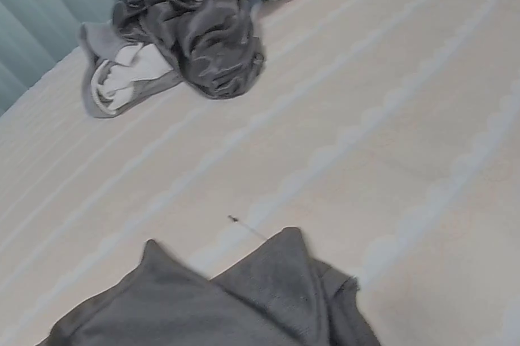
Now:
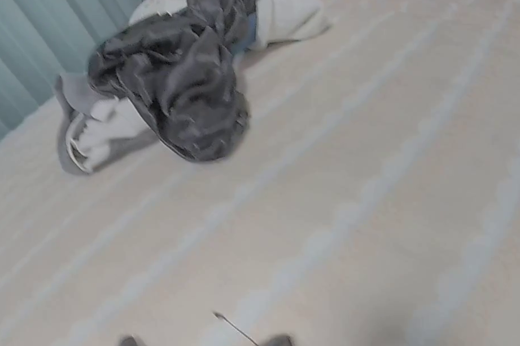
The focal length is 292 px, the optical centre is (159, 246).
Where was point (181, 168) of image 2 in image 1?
[200, 104]
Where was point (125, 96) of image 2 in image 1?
[148, 42]
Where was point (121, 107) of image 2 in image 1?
[145, 51]
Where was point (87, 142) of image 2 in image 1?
[112, 86]
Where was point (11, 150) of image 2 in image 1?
[32, 105]
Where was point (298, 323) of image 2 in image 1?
[302, 220]
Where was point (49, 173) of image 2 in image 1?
[74, 119]
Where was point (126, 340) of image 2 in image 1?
[151, 243]
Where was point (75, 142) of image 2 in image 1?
[100, 87]
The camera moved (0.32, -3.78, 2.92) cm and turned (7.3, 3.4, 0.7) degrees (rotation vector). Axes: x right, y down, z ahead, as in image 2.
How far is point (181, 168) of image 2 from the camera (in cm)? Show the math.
In image 1: (200, 104)
Lens distortion: too large to triangulate
Depth ≈ 29.2 cm
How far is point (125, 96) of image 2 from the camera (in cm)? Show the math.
In image 1: (148, 42)
Lens distortion: too large to triangulate
Depth ≈ 32.4 cm
